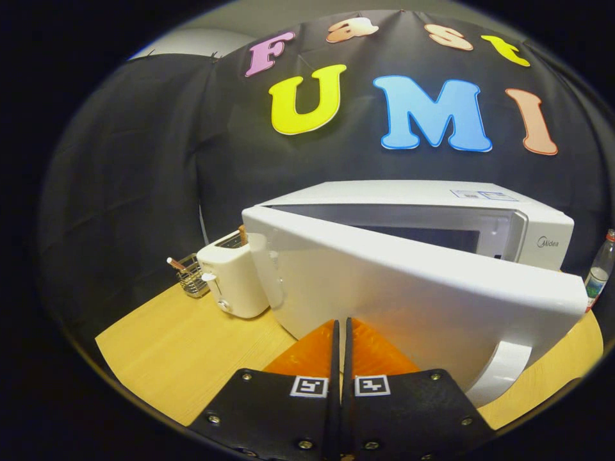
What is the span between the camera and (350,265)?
123mm

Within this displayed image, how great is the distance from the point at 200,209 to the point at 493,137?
4.073 ft

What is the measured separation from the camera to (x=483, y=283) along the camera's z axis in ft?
0.207

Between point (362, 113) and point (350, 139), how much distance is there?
0.364 ft

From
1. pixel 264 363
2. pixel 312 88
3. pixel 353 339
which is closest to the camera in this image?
pixel 353 339

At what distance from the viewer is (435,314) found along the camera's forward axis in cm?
8.3

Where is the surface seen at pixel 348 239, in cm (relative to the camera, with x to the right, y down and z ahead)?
(2.6, 0.6, 12.9)

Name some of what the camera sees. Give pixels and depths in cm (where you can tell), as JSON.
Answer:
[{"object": "small wire basket", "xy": [191, 277]}, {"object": "bottle", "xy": [599, 268]}, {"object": "curved handle", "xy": [503, 367]}, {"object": "toaster", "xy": [234, 278], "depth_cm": 35.4}, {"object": "wooden table", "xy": [185, 359]}]

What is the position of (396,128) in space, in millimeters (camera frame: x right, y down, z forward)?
(244, -349, 505)

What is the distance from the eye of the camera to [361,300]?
0.413ft

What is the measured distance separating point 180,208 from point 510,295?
1080 millimetres

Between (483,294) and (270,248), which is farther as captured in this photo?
(270,248)

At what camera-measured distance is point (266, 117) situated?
690mm

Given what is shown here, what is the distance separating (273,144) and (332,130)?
226 mm

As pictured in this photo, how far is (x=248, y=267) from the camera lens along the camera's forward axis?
0.372 m

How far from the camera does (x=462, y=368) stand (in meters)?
0.073

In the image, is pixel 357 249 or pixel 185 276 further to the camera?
pixel 185 276

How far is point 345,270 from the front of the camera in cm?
12.9
